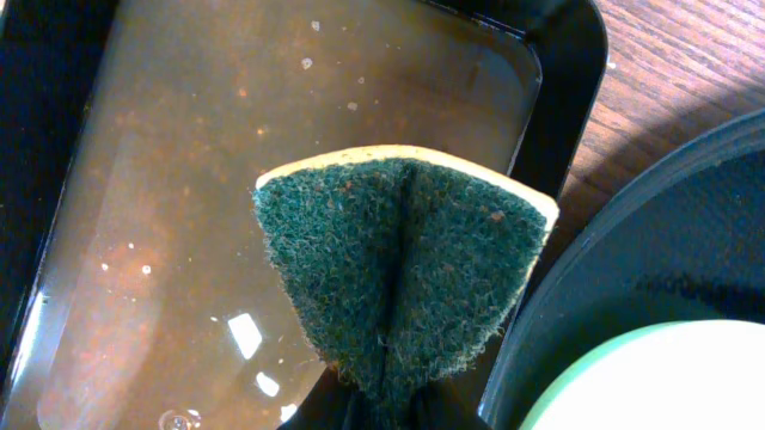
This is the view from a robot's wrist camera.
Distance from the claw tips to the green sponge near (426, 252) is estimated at 38 mm.
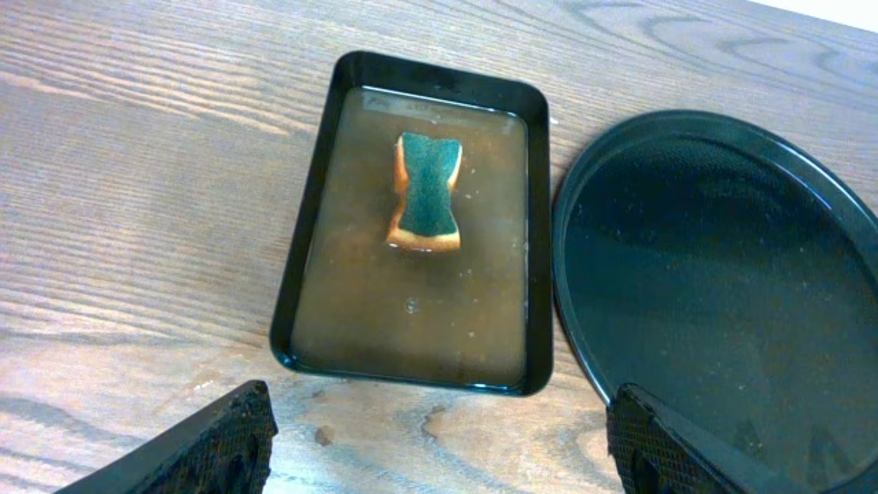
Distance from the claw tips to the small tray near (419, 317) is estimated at 238 mm.
